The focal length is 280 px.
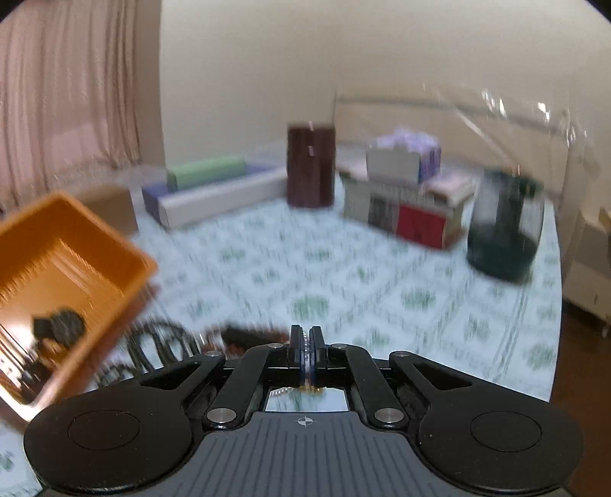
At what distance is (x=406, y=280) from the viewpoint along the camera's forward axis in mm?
371

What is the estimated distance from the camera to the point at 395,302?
0.330m

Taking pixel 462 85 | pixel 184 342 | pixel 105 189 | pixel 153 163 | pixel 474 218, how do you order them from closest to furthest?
1. pixel 184 342
2. pixel 474 218
3. pixel 105 189
4. pixel 462 85
5. pixel 153 163

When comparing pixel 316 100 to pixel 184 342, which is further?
pixel 316 100

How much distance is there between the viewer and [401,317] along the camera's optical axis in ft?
1.005

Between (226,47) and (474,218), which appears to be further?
(226,47)

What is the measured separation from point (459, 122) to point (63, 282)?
1.723 m

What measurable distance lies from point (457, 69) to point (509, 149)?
0.530 m

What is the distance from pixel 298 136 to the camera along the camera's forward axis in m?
0.566

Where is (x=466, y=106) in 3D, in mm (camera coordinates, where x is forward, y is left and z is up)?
(1193, -883, 859)

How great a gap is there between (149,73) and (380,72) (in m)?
1.405

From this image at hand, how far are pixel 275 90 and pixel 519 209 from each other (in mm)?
1578

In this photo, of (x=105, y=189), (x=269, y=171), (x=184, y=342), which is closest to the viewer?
(x=184, y=342)

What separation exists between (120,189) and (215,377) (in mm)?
555

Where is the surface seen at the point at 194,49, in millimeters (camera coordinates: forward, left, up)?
(1062, 557, 1093)

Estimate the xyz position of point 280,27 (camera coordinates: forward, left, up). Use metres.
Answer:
(1.293, 0.147, 1.444)

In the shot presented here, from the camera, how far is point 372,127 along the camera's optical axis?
169.4cm

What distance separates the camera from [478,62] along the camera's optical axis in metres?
1.031

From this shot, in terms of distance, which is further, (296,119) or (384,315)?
(296,119)

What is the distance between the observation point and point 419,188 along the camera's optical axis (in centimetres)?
42.3

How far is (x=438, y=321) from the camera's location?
29.6 centimetres

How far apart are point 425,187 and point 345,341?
29.0 centimetres

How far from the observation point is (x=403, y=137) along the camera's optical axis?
16.42 inches
